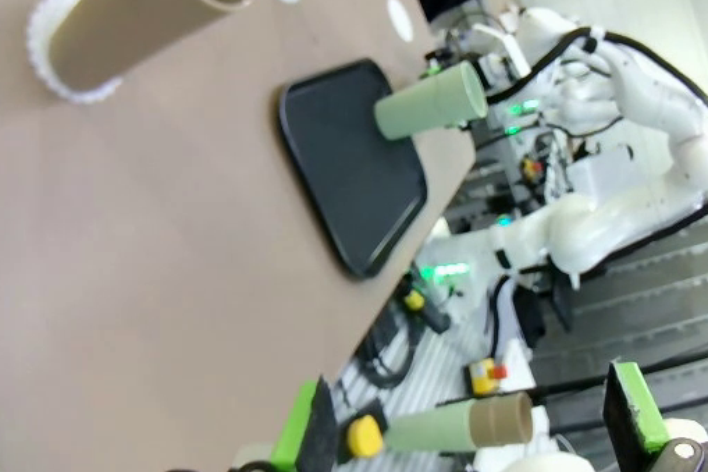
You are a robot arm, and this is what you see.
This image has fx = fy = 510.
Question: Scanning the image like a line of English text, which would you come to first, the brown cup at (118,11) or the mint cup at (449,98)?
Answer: the brown cup

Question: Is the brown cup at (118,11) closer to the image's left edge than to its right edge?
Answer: yes

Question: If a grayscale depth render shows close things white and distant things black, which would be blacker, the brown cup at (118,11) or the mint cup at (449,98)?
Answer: the mint cup

